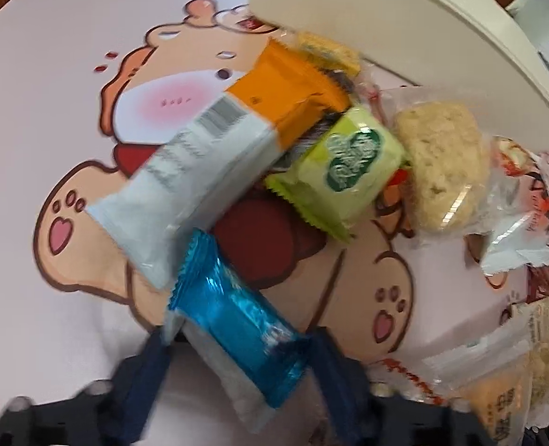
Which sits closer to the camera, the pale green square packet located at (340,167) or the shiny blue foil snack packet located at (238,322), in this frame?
The shiny blue foil snack packet.
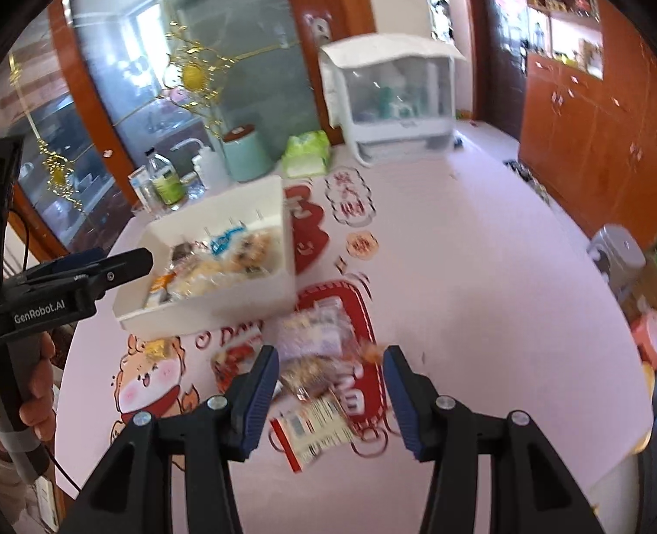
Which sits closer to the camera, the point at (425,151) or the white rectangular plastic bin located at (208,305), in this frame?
The white rectangular plastic bin located at (208,305).
